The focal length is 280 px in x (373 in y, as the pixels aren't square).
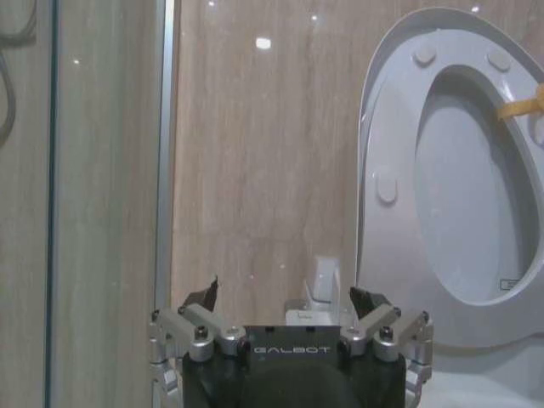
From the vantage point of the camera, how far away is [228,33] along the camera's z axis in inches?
29.47

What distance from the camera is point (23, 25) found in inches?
27.55

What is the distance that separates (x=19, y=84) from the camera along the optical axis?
0.70 meters

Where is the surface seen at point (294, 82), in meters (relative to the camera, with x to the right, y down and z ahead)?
(0.056, -0.257, 0.756)

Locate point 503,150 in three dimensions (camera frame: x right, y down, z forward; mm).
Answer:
(401, -74, 476)

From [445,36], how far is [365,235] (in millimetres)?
335

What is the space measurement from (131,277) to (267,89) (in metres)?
0.51

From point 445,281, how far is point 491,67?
0.28 m

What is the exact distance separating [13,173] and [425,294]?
0.95 metres

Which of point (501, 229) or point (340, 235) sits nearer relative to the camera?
point (501, 229)

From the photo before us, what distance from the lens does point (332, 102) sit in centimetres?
75.8

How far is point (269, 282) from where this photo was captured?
2.438ft

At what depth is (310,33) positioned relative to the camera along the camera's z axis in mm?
761

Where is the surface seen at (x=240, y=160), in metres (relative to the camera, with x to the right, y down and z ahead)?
(-0.093, -0.096, 0.746)

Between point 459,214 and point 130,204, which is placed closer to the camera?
point 459,214

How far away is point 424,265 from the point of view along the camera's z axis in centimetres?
40.7

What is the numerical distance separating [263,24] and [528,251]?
2.274ft

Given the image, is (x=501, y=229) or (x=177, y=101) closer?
(x=501, y=229)

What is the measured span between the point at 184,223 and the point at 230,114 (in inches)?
9.94

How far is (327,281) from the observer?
574 millimetres

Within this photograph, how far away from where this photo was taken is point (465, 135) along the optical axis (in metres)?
0.48
